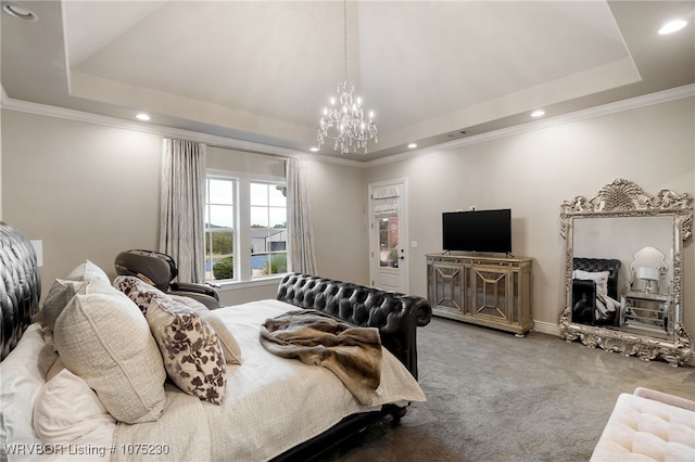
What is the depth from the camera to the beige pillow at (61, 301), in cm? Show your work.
Edges: (83, 280), (49, 330)
True size parallel to the image plane ≈ 27.9 cm
Apparent size = √((83 − 49)² + (330 − 280)²) = 60 px
Focal length ≈ 320 px
Distance = focal length × true size ÷ apparent size = 320 × 27.9 ÷ 60 = 148.8 cm
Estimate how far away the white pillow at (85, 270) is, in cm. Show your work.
Edges: (66, 277), (110, 282)
True size parallel to the image plane ≈ 24.8 cm
Apparent size = √((110 − 66)² + (282 − 277)²) = 44 px
Distance = focal length × true size ÷ apparent size = 320 × 24.8 ÷ 44 = 180.4 cm
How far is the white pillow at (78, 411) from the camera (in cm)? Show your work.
Edges: (32, 421), (115, 421)
True size parallel to the image plane ≈ 29.7 cm
Apparent size = 115 − 32 = 83 px
Distance = focal length × true size ÷ apparent size = 320 × 29.7 ÷ 83 = 114.5 cm
